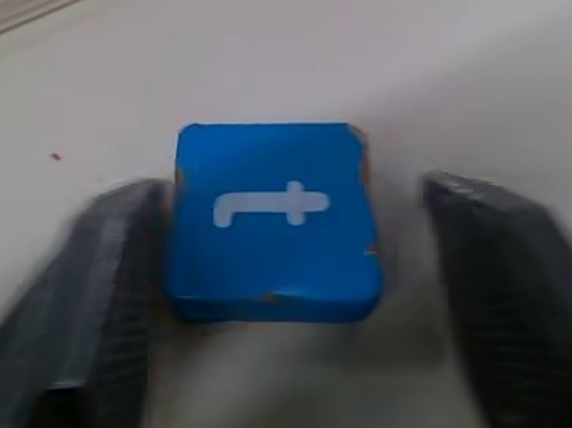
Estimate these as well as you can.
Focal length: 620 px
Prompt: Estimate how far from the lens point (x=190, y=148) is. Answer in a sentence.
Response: It's 10.2 cm away.

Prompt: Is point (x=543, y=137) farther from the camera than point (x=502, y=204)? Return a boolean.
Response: True

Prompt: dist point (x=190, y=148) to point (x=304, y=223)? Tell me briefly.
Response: Roughly 2.3 cm.

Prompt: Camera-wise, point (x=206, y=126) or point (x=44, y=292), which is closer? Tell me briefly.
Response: point (x=44, y=292)

